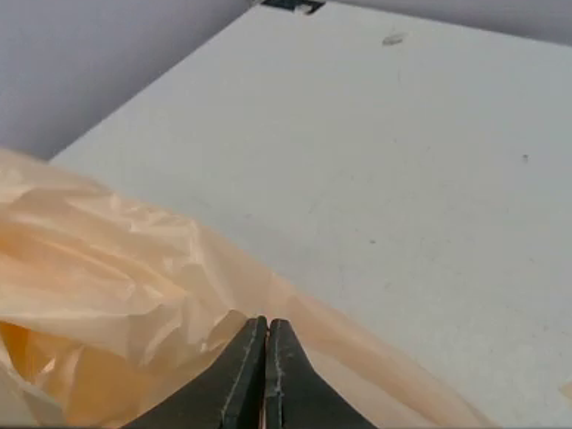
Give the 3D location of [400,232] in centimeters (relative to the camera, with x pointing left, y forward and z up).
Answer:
(-9.9, 49.9, -1.6)

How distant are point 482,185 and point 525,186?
3.5 centimetres

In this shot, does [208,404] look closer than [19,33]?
Yes

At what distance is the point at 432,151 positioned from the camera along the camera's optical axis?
560 mm

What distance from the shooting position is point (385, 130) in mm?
602

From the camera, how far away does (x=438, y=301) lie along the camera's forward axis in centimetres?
43.9

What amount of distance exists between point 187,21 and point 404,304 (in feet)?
2.013

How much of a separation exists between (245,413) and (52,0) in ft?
2.524

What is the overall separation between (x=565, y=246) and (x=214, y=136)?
1.311 feet

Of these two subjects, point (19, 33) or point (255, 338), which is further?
point (19, 33)

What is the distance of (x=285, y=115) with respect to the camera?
2.200 feet

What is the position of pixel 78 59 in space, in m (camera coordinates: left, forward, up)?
(0.274, 0.786, 0.203)

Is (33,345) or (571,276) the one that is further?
(571,276)

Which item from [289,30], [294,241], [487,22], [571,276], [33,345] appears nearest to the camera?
[33,345]

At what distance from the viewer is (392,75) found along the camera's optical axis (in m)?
0.665

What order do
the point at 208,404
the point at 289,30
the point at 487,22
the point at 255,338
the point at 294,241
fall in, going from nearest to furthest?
the point at 208,404
the point at 255,338
the point at 294,241
the point at 487,22
the point at 289,30

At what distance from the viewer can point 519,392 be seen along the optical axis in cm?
37.1

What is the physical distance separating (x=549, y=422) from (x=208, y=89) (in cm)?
56.6

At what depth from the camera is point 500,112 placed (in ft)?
1.875

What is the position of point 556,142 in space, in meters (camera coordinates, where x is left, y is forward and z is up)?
(-0.243, 0.523, 0.064)

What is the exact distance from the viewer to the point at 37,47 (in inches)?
29.28

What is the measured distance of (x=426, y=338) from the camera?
0.419 meters

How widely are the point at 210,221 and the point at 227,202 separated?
3.0 centimetres
